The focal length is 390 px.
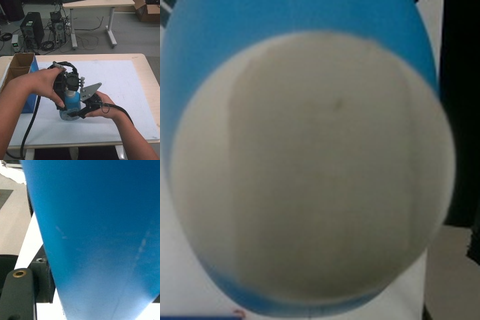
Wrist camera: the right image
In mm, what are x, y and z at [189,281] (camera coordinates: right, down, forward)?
(-102, 96, 298)

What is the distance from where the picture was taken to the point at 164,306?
0.302 m

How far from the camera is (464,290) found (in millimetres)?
1092

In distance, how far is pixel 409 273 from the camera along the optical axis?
311mm

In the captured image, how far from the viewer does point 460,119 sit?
40.0 centimetres

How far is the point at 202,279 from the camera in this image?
0.979ft

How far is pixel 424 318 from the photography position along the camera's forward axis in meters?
0.335

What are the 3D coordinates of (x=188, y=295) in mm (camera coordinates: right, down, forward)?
(-105, 109, 301)

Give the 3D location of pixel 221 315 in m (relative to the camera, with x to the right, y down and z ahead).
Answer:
(-0.080, 0.126, 0.308)

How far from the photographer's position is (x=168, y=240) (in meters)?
0.287

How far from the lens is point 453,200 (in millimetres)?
434

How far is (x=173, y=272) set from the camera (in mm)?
295

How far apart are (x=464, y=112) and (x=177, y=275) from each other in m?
0.298
